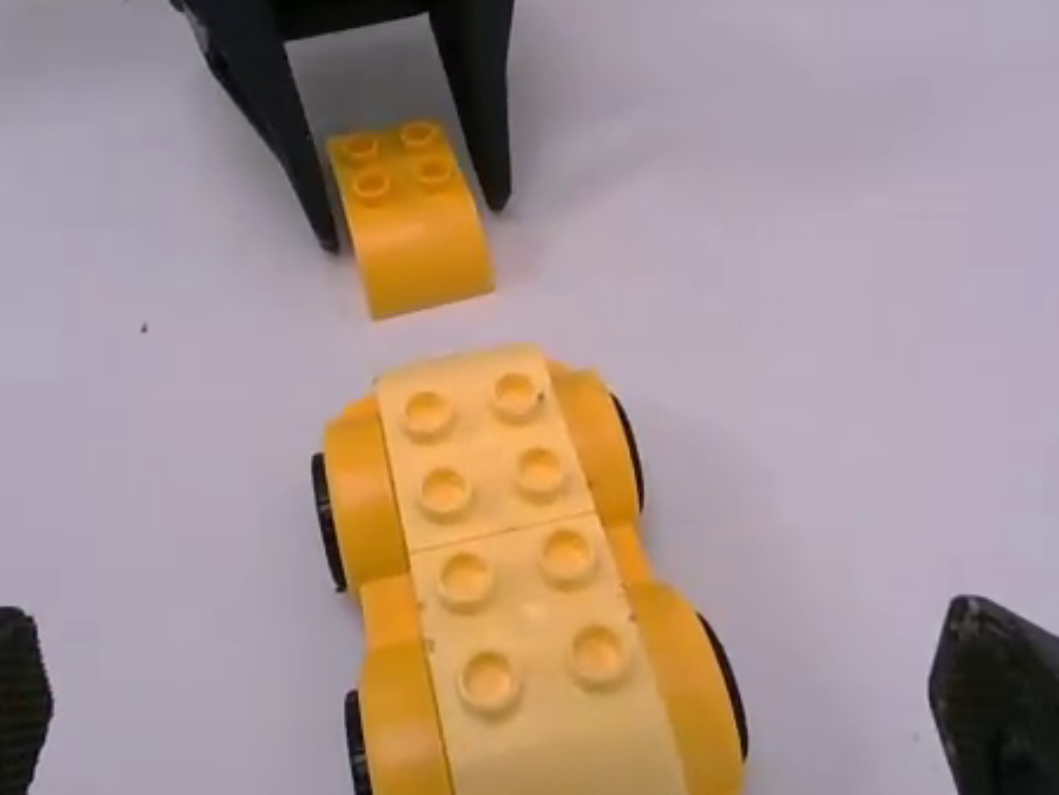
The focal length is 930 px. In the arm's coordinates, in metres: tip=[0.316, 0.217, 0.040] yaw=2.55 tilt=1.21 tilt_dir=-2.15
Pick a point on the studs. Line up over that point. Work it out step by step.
Studs: pixel (489, 680)
Where the gripper would land: (496, 786)
Offset right in the image ≈ -0.001 m
Offset up in the image ≈ 0.014 m
Image right, in the arm's axes = (cos(yaw), sin(yaw)) = (cos(2.55), sin(2.55)) = (-0.830, 0.558)
Image up, in the arm's axes = (-sin(yaw), cos(yaw)) = (-0.558, -0.830)
Move = offset right × image right + offset up × image up = -0.001 × (-0.830, 0.558) + 0.014 × (-0.558, -0.830) = (-0.007, -0.012) m
Target = tip + move = (0.316, 0.217) + (-0.007, -0.012) = (0.309, 0.205) m
Distance to move = √((-0.007)² + (-0.012)²) = 0.014 m
Lined up before moving (within 0.02 m)? 0.014 < 0.02, so yes
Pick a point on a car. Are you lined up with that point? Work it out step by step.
Car: pixel (512, 564)
Where the gripper would land: (496, 786)
Offset right in the image ≈ 0.003 m
Offset up in the image ≈ 0.031 m
Image right, in the arm's axes = (cos(yaw), sin(yaw)) = (cos(2.55), sin(2.55)) = (-0.830, 0.558)
Image up, in the arm's axes = (-sin(yaw), cos(yaw)) = (-0.558, -0.830)
Move = offset right × image right + offset up × image up = 0.003 × (-0.830, 0.558) + 0.031 × (-0.558, -0.830) = (-0.020, -0.024) m
Target = tip + move = (0.316, 0.217) + (-0.020, -0.024) = (0.296, 0.193) m
Distance to move = √((-0.020)² + (-0.024)²) = 0.031 m
Lined up (within 0.02 m)? 0.031 ≥ 0.02, so no
